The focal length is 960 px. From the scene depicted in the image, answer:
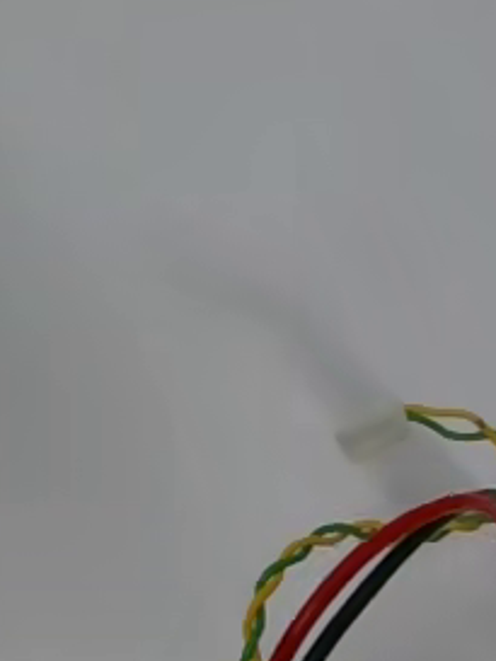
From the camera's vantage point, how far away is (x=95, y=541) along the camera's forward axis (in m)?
0.169

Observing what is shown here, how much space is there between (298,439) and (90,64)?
0.071 metres

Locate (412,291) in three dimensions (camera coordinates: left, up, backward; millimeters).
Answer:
(-27, 6, -160)

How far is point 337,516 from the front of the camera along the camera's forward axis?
163 millimetres

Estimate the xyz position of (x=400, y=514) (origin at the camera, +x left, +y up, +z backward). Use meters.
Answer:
(-0.026, -0.031, -0.161)

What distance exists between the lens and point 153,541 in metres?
0.167

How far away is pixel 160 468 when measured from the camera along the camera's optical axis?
167mm

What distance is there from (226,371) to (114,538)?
36 millimetres

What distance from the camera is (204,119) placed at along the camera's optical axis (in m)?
0.164

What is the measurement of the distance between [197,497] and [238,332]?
0.030 metres

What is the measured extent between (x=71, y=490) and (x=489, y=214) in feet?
0.279

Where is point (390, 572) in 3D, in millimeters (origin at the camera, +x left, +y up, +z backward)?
(-24, -41, -159)

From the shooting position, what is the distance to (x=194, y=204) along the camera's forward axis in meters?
0.165

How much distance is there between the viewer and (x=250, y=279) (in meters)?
0.164

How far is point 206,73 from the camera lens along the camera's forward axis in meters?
0.164

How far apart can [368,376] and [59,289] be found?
0.055 m

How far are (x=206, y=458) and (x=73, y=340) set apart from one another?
31mm

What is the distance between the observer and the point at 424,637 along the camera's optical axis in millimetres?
161
